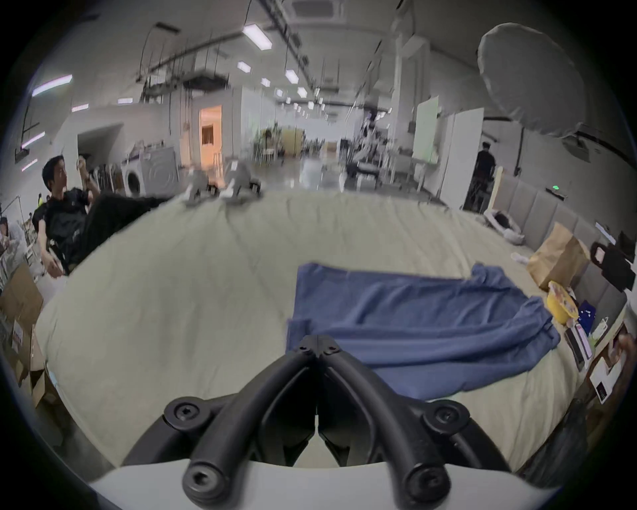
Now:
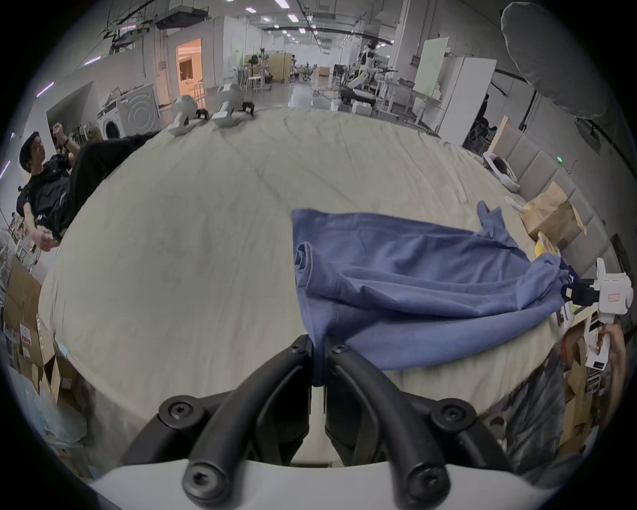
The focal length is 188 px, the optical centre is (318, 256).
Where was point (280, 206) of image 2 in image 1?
[269, 302]
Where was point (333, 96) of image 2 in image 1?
[340, 170]
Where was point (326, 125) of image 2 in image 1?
[326, 207]
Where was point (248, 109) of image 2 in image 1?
[255, 187]
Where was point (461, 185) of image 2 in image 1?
[463, 255]
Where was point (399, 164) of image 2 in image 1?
[398, 245]
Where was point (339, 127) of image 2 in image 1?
[339, 208]
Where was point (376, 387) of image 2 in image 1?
on the gripper
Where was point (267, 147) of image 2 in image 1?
[266, 233]
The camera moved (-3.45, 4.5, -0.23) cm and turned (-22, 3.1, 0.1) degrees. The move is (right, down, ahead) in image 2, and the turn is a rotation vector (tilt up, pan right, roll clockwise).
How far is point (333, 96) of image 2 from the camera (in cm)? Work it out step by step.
Same point in image 1: (340, 170)
Lens distortion: too large to triangulate
Estimated depth ≈ 322.8 cm
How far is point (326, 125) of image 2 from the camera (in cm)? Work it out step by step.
Same point in image 1: (326, 207)
Lens distortion: too large to triangulate
Estimated depth ≈ 61.2 cm
